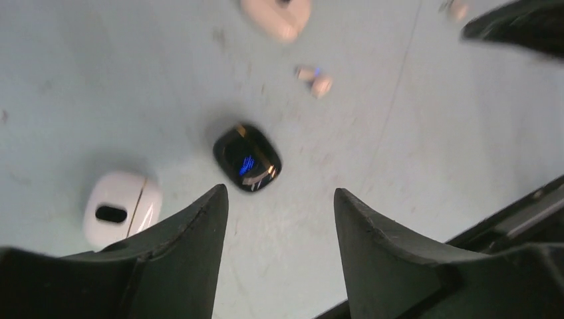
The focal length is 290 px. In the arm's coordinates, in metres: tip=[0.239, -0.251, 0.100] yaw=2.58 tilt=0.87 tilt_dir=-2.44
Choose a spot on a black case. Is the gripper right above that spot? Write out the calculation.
Black case: pixel (248, 157)
Where the gripper would land: (248, 177)
Error right in the image ≈ 0.000 m
Error up in the image ≈ 0.015 m
Image right, in the arm's axes = (cos(yaw), sin(yaw)) = (cos(2.58), sin(2.58)) = (-0.846, 0.533)
Image up, in the arm's axes = (-sin(yaw), cos(yaw)) = (-0.533, -0.846)
Move = error right · image right + error up · image up = 0.000 · (-0.846, 0.533) + 0.015 · (-0.533, -0.846) = (-0.008, -0.013) m
New position = tip + move = (0.239, -0.251) + (-0.008, -0.013) = (0.231, -0.264) m
Distance to move = √((-0.008)² + (-0.013)²) = 0.015 m
Lined up (within 0.02 m)? 0.015 < 0.02, so yes
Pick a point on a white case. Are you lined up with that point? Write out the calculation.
White case: pixel (122, 208)
Where the gripper would land: (248, 177)
Error right in the image ≈ -0.086 m
Error up in the image ≈ -0.016 m
Image right, in the arm's axes = (cos(yaw), sin(yaw)) = (cos(2.58), sin(2.58)) = (-0.846, 0.533)
Image up, in the arm's axes = (-sin(yaw), cos(yaw)) = (-0.533, -0.846)
Move = error right · image right + error up · image up = -0.086 · (-0.846, 0.533) + (-0.016) · (-0.533, -0.846) = (0.081, -0.032) m
New position = tip + move = (0.239, -0.251) + (0.081, -0.032) = (0.320, -0.283) m
Distance to move = √(0.081² + (-0.032)²) = 0.087 m
Lined up (within 0.02 m)? 0.087 ≥ 0.02, so no
